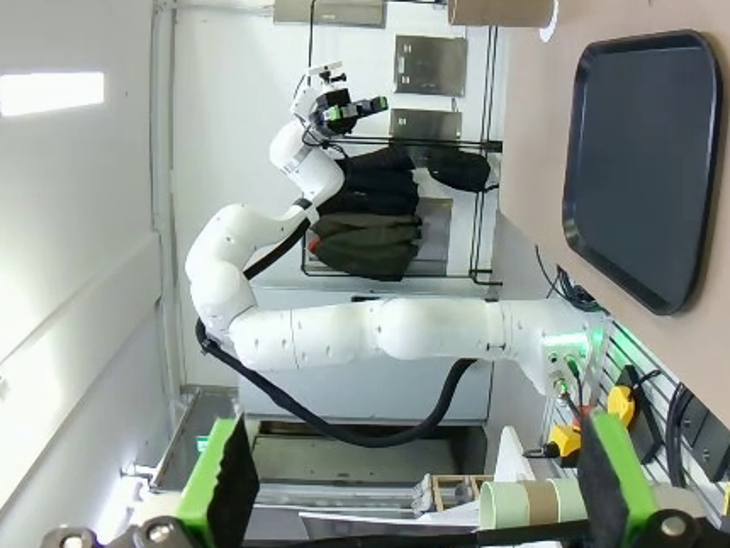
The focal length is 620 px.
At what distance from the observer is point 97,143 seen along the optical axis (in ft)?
10.47

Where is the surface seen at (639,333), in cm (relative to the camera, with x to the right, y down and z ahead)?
(28.5, 6.3, 59.6)

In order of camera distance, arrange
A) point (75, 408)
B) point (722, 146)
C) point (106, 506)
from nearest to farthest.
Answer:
point (722, 146) < point (75, 408) < point (106, 506)

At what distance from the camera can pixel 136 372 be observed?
394.6 cm

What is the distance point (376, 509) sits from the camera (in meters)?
3.86

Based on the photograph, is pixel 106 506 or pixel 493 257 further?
pixel 493 257

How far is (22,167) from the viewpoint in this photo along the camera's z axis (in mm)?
2450

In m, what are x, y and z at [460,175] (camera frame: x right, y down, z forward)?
(0.656, -0.677, 4.156)

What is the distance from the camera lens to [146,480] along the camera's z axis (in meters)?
3.66

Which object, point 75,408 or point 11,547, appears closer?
point 11,547

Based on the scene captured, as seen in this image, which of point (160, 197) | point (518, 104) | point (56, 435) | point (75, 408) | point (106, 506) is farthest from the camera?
point (160, 197)

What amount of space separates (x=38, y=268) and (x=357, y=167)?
2.25m

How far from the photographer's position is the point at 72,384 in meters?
2.93

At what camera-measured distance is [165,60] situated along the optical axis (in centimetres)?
401.0

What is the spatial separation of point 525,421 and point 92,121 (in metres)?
3.10

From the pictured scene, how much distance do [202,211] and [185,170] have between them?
327mm

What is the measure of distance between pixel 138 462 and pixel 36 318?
1681 millimetres

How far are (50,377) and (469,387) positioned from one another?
298.4 centimetres

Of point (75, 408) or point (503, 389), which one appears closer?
point (75, 408)

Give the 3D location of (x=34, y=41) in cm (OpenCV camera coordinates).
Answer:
(-153.4, -106.0, 241.5)

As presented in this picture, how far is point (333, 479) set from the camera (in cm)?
533.1

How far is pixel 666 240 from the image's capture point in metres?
0.54

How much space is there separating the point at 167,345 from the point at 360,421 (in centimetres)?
158.4
